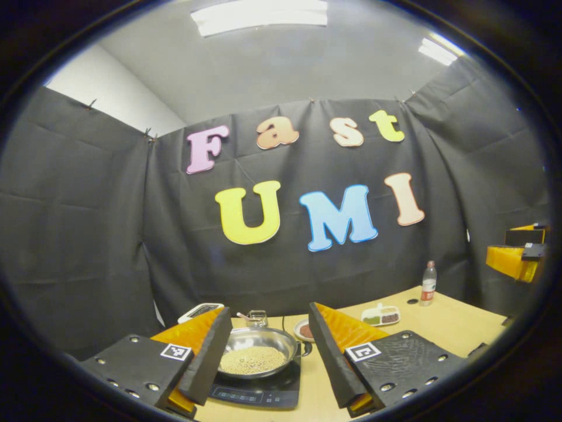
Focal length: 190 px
Between the point at [182, 162] and the point at [246, 301], the greater distance from the camera belongs to the point at [182, 162].
The camera is separated from the point at [357, 92] by 191 cm.
The point at [139, 276] lies at roughly 74 cm from the camera.
The point at [243, 257] sits 89 cm from the camera.
Measured from the camera, the point at [355, 211] is 90 cm away.
The camera sees the point at [302, 120] at a depth of 103 cm.
A string stretched from the point at [139, 276] to the point at [355, 211] would measure 121 cm.
